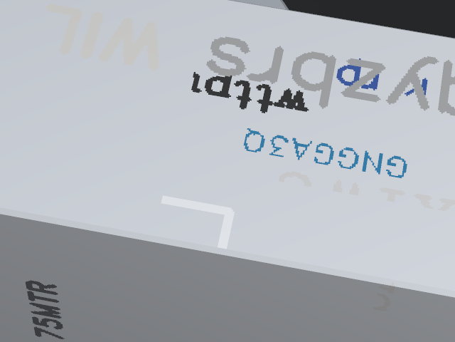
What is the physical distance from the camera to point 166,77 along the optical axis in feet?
0.820

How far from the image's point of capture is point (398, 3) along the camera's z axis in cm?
101.1

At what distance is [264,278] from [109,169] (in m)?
0.033

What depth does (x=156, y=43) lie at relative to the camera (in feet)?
0.833

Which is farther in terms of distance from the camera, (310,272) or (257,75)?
(257,75)

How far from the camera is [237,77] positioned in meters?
0.251

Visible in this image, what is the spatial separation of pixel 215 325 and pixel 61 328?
0.034 metres

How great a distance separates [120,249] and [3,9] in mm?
54

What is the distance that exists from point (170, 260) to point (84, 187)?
20 mm

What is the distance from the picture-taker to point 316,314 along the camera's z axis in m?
0.243

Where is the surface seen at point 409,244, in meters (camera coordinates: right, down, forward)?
(0.031, 0.013, 0.233)

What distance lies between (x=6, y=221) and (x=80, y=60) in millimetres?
35

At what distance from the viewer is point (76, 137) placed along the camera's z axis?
0.242 metres

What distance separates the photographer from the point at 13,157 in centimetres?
23.9

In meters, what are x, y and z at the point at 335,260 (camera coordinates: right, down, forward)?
(0.018, 0.015, 0.231)

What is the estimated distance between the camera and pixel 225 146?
9.54 inches

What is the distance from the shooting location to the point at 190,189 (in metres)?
0.237

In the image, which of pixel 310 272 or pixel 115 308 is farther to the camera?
pixel 115 308

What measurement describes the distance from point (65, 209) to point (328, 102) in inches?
2.05

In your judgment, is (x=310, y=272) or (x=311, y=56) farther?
(x=311, y=56)

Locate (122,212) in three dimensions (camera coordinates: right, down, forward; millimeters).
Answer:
(-18, 7, 234)
